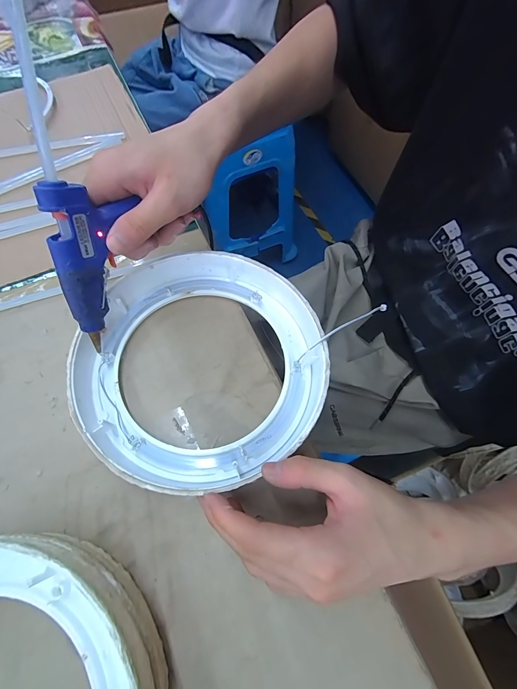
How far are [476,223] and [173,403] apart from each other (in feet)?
1.070

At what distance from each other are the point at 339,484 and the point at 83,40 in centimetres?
77.4

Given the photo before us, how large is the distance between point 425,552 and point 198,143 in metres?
0.324

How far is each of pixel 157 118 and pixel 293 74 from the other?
0.548m

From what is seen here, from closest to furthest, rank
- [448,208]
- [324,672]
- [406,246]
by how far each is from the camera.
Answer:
[324,672]
[448,208]
[406,246]

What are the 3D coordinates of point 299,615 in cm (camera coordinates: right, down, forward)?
(2.8, 19.4, 20.4)

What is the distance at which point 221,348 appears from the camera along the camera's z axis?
28.9 cm

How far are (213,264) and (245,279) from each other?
3.6 cm

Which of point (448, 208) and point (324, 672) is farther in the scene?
point (448, 208)

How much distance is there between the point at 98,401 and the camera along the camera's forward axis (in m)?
0.253

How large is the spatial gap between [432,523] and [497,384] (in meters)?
0.197

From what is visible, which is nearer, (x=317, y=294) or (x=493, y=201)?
(x=493, y=201)

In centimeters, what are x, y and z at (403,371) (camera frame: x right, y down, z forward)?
(18.5, 3.9, 40.2)

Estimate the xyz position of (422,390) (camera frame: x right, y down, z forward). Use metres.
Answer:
(0.202, 0.061, 0.386)

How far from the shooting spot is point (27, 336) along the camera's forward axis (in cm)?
28.2

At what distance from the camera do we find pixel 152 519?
8.81 inches

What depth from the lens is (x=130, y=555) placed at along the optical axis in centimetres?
21.2

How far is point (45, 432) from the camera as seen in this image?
244 millimetres

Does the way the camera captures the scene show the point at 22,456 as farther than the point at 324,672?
Yes

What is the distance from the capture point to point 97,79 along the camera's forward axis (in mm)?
479

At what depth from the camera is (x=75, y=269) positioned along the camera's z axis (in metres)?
0.218

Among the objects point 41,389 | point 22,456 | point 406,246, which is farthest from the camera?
point 406,246

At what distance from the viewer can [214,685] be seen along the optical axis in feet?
0.604
